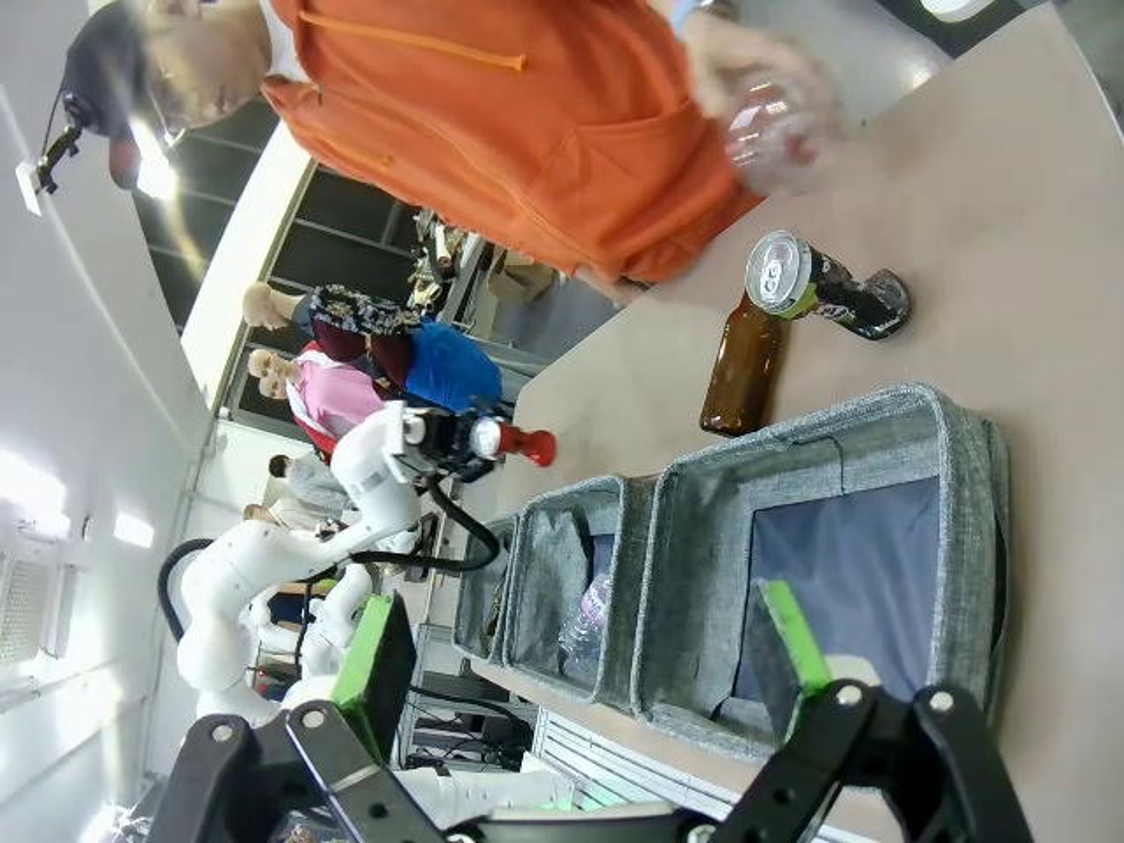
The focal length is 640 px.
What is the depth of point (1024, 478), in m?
0.310
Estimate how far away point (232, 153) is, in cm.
494.8
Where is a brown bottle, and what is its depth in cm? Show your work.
Position in the image: (747, 359)
Endpoints: (717, 360), (773, 375)
Apparent size = √((773 − 717)² + (375 − 360)²) = 58 px
Actual size ≈ 5.4 cm
Distance from the camera = focal length × actual size / apparent size = 640 × 5.4 / 58 = 59.6 cm
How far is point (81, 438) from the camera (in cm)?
266.4
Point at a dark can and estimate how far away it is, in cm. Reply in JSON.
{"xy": [794, 281], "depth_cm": 38.7}
